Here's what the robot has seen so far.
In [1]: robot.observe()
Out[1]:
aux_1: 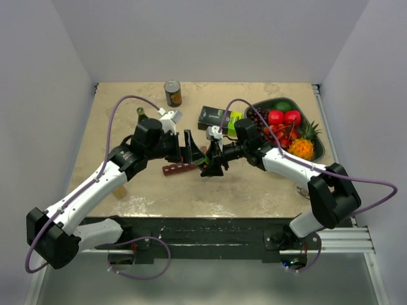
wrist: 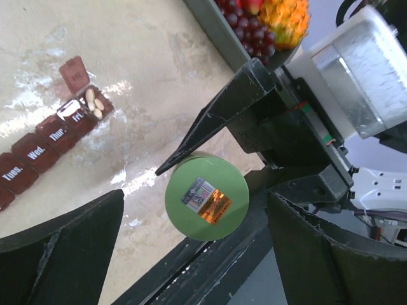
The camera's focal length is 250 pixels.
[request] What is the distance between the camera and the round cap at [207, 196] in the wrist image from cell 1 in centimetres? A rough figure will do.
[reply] 14cm
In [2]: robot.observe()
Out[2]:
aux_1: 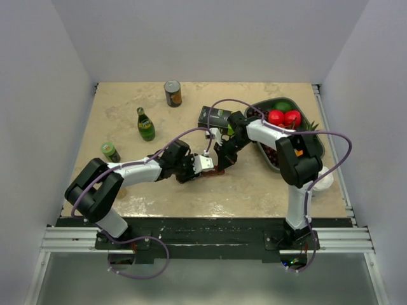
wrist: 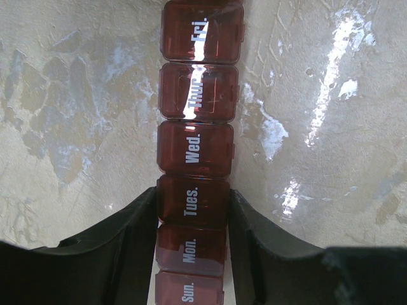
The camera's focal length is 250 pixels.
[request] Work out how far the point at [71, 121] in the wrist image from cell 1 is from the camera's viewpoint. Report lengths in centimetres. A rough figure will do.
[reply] 28cm
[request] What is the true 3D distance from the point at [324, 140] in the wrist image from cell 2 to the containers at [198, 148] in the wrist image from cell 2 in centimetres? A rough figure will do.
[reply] 7cm
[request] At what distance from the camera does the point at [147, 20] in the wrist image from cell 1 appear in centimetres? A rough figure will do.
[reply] 37cm
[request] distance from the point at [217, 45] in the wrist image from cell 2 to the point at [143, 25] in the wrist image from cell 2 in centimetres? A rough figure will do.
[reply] 5cm
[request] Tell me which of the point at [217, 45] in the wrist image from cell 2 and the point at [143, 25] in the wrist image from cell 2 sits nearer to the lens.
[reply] the point at [217, 45] in the wrist image from cell 2
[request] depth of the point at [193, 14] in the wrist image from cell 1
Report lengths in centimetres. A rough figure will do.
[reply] 41cm
